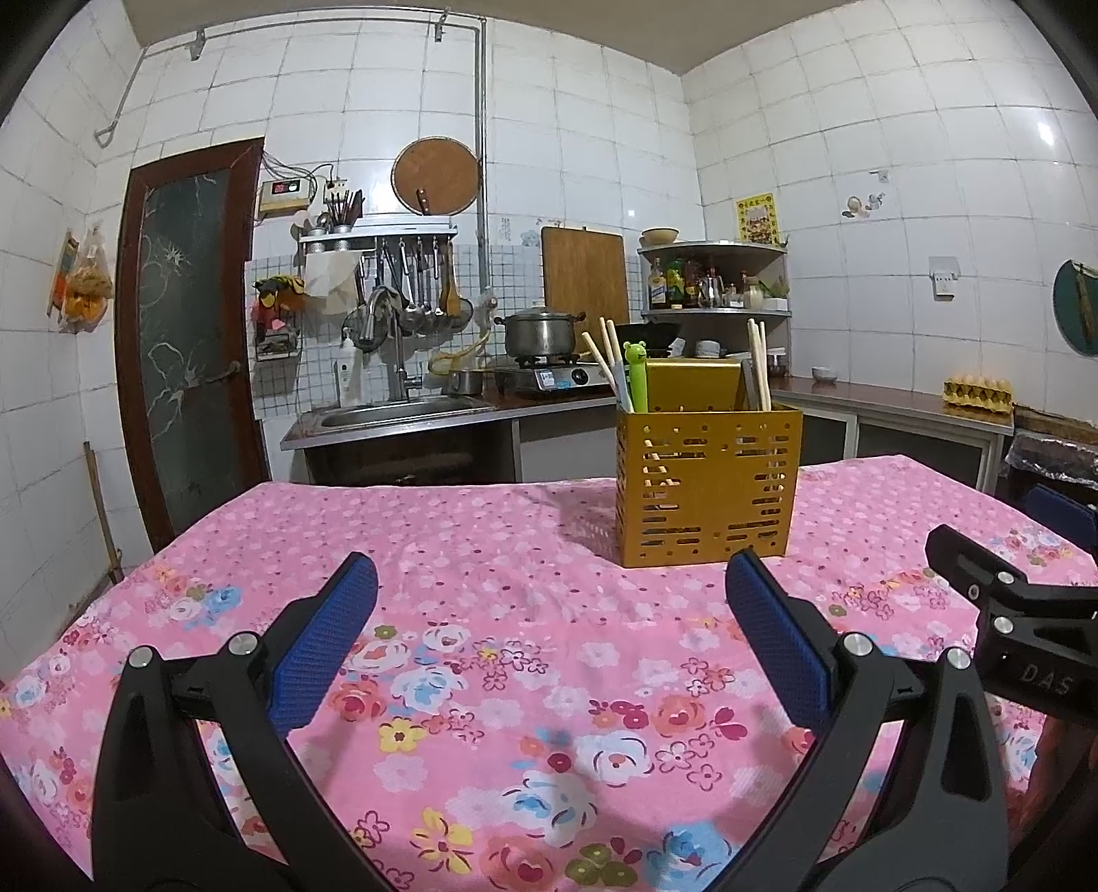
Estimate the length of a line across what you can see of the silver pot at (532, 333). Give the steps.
Actual span ≈ 16.6 cm
Opposite edges: (539, 306), (542, 356)
Span in pixels = √((542 - 539)² + (356 - 306)²) = 50 px
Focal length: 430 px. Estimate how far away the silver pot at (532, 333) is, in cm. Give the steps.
Distance from the camera = focal length × actual span / span in pixels = 430 × 16.6 / 50 = 142.8 cm
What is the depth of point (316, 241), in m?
1.209
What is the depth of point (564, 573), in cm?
32.7
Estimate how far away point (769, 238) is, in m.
1.784
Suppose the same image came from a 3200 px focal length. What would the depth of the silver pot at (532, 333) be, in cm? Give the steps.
Distance from the camera = focal length × actual span / span in pixels = 3200 × 16.6 / 50 = 1062.4 cm
